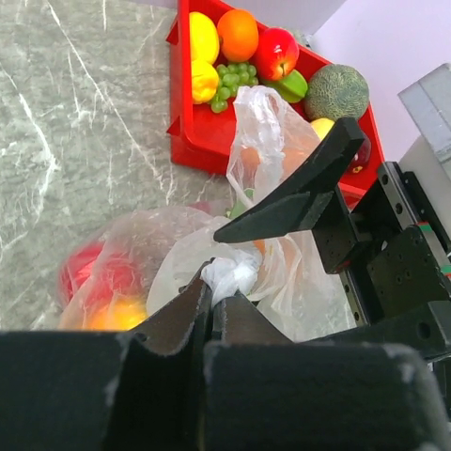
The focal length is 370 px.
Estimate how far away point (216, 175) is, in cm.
56.2
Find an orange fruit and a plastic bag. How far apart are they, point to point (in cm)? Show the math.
Orange fruit: pixel (238, 27), depth ~ 56.4 cm
Plastic bag: pixel (106, 277), depth ~ 33.3 cm
Offset across the image ~ 37.5 cm
Depth offset = 56.4 - 33.3 = 23.1 cm
Straight-line distance = sqrt(offset across the image**2 + depth offset**2) = sqrt(37.5**2 + 23.1**2) = 44.0 cm
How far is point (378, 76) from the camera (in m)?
0.815
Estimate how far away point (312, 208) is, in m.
0.255
